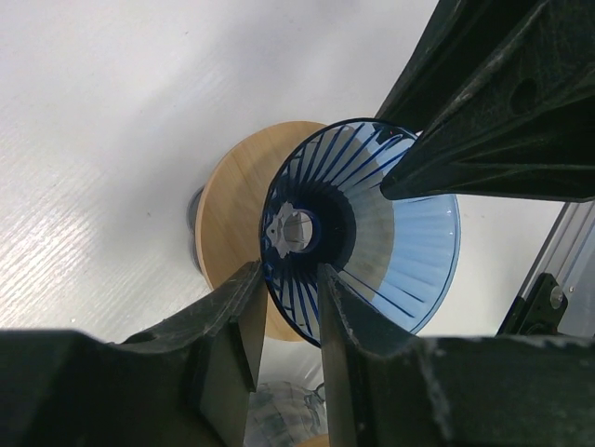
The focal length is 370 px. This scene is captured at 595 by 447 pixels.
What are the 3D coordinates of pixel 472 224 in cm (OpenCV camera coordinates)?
(19.0, -0.2, 40.2)

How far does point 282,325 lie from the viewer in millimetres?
193

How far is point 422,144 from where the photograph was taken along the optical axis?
131mm

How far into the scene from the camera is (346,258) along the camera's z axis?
0.667ft

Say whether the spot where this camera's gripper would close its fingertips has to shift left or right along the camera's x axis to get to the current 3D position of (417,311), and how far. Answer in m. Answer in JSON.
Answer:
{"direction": "right", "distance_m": 0.059}

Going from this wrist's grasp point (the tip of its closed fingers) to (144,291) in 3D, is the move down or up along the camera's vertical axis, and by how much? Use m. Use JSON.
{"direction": "down", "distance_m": 0.028}

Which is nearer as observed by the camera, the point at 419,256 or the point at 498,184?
the point at 498,184

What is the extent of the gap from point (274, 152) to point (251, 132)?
0.101 metres

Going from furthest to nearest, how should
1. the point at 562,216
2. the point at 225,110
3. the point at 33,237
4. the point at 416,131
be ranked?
the point at 562,216
the point at 225,110
the point at 33,237
the point at 416,131

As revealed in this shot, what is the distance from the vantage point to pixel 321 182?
0.596ft

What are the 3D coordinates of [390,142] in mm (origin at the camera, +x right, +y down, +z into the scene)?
(38, -36, 156)

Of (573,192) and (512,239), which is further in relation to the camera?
(512,239)

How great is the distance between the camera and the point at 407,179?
0.472 ft

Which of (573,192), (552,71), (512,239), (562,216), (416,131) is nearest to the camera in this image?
(552,71)

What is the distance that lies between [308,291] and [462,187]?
3.45 inches

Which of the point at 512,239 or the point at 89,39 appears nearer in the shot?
the point at 89,39

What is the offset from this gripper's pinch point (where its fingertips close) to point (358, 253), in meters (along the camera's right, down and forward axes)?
(0.036, -0.002, 0.050)

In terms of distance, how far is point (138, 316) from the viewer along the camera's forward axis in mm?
246

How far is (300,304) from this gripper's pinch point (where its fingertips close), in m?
0.028

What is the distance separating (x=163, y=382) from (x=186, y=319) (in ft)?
0.119

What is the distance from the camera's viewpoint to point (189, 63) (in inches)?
10.05

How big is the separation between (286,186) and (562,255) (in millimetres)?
501

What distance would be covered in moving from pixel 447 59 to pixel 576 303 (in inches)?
21.51

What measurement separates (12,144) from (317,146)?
187 mm

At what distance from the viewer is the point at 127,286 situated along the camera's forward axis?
242mm

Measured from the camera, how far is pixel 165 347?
62 mm

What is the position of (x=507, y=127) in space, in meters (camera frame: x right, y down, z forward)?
(0.057, -0.028, 0.100)
